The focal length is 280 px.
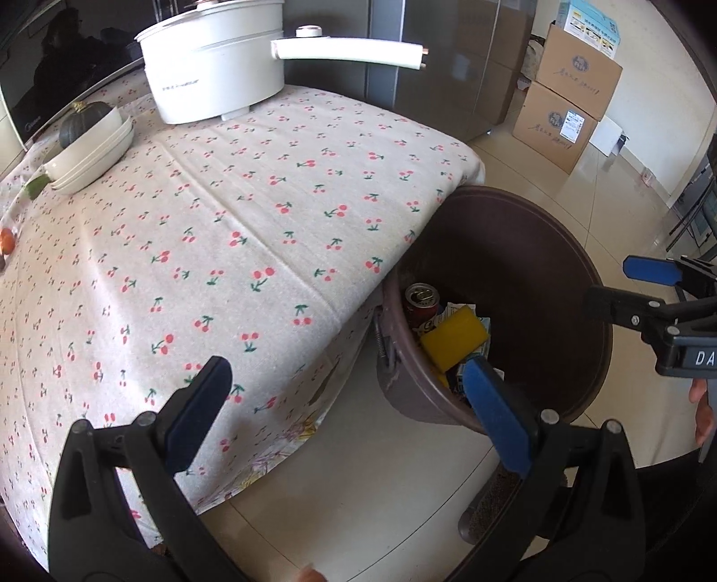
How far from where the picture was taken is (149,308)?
0.153 m

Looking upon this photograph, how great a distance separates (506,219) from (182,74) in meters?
0.448

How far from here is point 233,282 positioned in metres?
0.165

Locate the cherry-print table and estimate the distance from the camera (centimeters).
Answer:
(224, 215), 20.0 centimeters

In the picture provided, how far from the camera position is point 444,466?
36.5 cm

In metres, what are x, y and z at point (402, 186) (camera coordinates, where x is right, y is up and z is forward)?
(0.047, 0.081, 0.220)

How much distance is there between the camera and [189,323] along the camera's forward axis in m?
0.148

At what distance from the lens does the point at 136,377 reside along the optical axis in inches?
5.04

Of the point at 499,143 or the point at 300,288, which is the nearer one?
the point at 300,288

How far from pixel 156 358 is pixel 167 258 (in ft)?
0.263

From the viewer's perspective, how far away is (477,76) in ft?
1.716

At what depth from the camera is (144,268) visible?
172mm

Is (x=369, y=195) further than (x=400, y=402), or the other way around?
(x=400, y=402)

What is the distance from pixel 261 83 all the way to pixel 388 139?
0.211 m

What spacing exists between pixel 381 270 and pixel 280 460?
0.256 meters

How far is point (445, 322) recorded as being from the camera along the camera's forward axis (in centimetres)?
36.3

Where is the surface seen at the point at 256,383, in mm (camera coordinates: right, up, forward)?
(-48, -53, 133)

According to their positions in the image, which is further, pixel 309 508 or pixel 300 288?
pixel 309 508
